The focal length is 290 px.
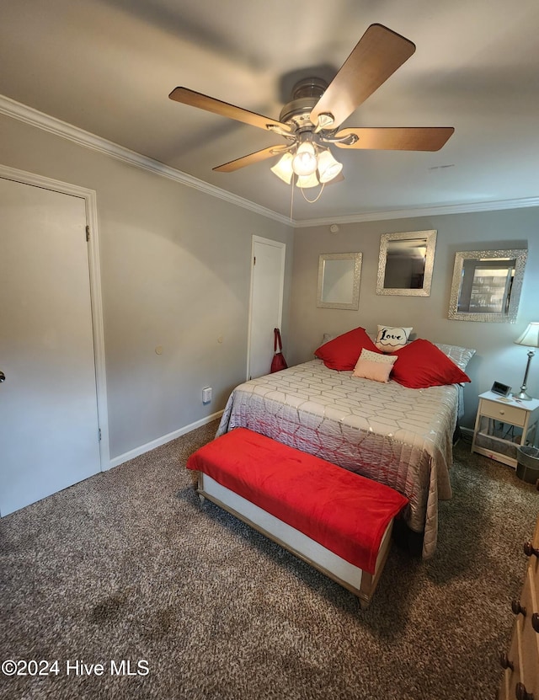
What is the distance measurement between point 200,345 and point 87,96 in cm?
201

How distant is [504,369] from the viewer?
119 inches

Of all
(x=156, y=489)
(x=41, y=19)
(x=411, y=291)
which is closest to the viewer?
(x=41, y=19)

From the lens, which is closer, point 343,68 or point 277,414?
point 343,68

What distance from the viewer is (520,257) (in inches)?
112

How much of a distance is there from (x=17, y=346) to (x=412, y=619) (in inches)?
105

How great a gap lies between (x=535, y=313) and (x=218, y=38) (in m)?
3.37

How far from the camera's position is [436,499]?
1.62 metres

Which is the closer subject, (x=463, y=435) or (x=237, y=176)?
(x=237, y=176)

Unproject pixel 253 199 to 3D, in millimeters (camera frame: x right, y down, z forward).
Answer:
(-172, -1662, 3219)

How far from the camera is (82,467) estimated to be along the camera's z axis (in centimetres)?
227

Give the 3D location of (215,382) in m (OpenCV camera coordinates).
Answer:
(-0.62, 0.38, 3.35)

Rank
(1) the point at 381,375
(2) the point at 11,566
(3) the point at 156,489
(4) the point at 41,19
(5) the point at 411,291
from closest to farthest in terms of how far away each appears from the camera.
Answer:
(4) the point at 41,19, (2) the point at 11,566, (3) the point at 156,489, (1) the point at 381,375, (5) the point at 411,291

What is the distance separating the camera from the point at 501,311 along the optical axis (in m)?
2.97

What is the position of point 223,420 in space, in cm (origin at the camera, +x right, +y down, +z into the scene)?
(-39, 61, 251)

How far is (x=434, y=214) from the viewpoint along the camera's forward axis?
3211 millimetres

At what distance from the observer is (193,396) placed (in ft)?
10.2

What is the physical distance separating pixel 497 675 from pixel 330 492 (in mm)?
904

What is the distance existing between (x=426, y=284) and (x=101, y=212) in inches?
128

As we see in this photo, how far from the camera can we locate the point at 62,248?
77.1 inches

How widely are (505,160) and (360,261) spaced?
1.74 metres

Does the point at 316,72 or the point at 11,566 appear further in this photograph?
the point at 11,566

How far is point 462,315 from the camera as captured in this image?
10.4 feet
